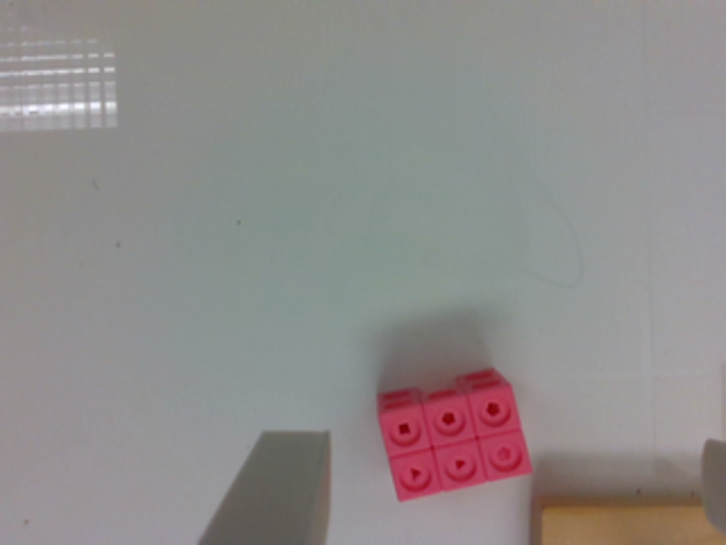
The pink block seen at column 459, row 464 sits 29.8 cm from the camera.
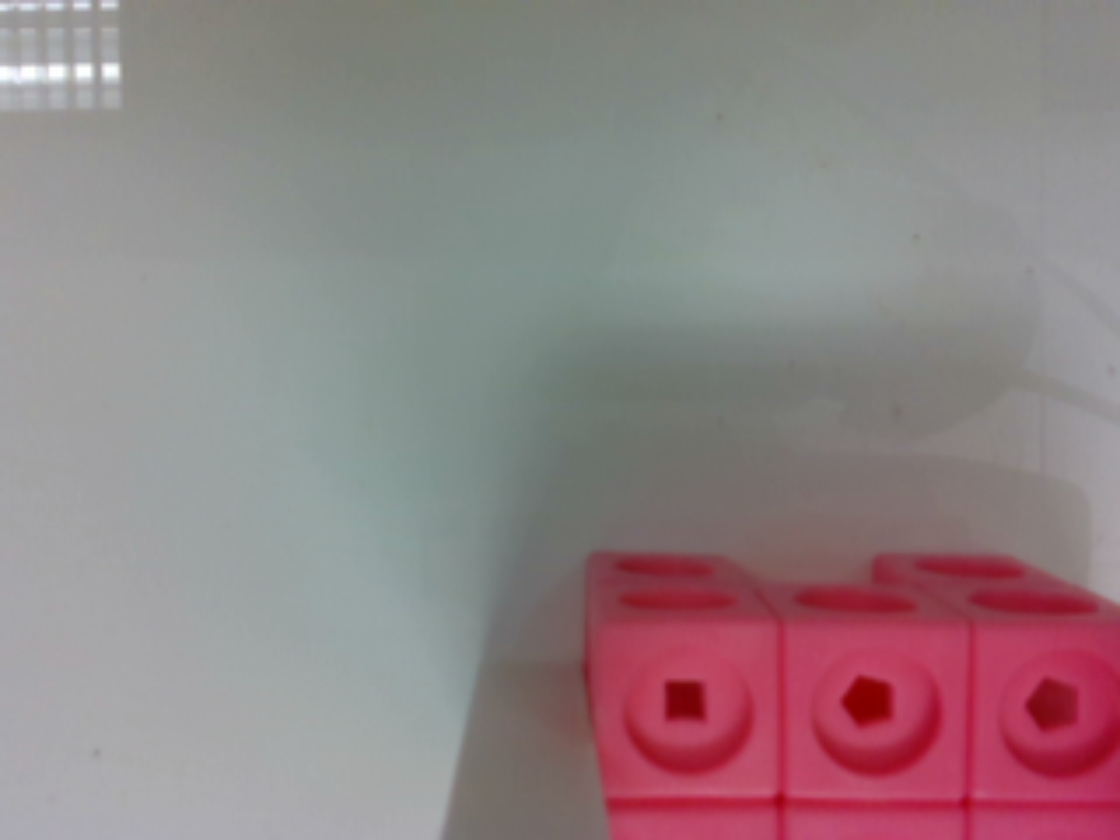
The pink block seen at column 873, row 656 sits 10.7 cm from the camera.
